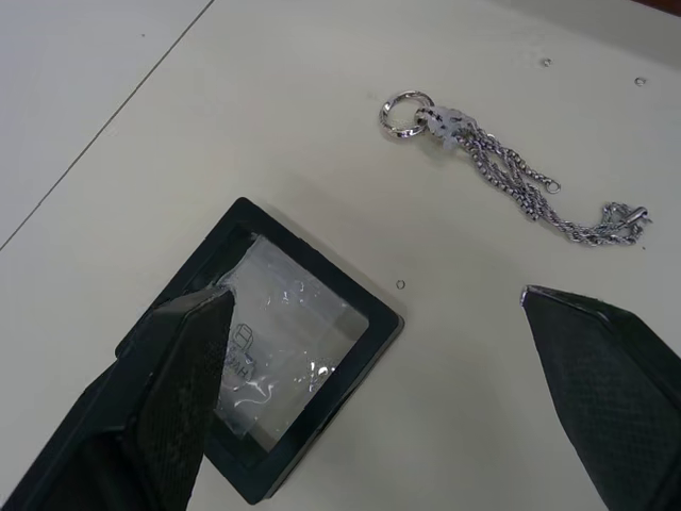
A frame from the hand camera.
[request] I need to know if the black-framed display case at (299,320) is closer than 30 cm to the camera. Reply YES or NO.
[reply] YES
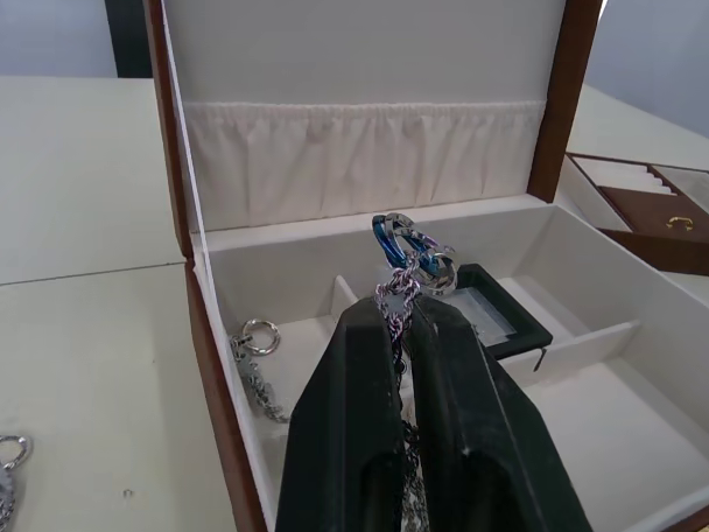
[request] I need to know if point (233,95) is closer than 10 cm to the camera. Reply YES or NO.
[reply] NO
